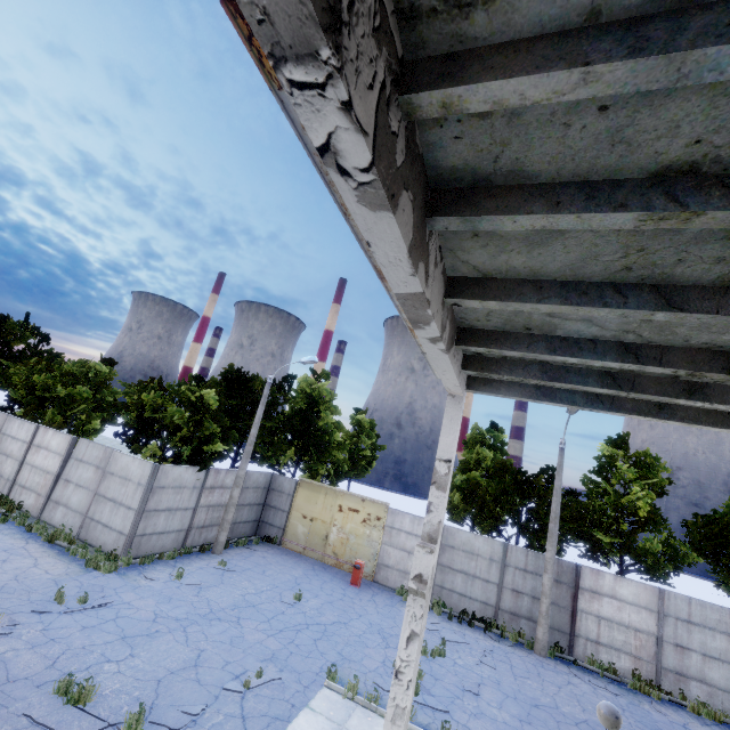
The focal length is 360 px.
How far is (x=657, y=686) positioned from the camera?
14.1m

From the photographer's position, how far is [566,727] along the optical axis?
10594 mm

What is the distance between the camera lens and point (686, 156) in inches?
92.6

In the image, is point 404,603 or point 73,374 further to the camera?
point 73,374

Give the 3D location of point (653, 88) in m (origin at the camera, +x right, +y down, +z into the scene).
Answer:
(1.44, -1.38, 1.82)

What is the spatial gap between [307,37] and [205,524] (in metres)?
20.4

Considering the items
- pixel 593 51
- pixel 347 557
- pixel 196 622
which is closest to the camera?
pixel 593 51

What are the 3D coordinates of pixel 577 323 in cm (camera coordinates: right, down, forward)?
(259, -51, 445)

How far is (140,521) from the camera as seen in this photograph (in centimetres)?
1466

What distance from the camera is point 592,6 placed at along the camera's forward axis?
1.81 meters

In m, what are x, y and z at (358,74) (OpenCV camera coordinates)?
(-0.03, -1.38, 1.73)

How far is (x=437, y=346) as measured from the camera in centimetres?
464

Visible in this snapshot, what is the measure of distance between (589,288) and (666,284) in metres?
0.64

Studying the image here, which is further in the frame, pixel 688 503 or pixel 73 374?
pixel 688 503

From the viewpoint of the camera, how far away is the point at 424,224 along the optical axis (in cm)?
308

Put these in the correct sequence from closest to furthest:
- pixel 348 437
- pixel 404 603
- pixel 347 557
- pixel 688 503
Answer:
pixel 404 603 → pixel 347 557 → pixel 348 437 → pixel 688 503

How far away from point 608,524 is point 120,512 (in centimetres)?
2298

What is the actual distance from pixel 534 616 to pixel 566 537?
4256mm

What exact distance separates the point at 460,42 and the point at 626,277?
8.61ft

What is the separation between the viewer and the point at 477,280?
410cm

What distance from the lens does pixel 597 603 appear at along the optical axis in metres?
15.7

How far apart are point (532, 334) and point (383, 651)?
12536 millimetres

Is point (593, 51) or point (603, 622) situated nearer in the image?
point (593, 51)
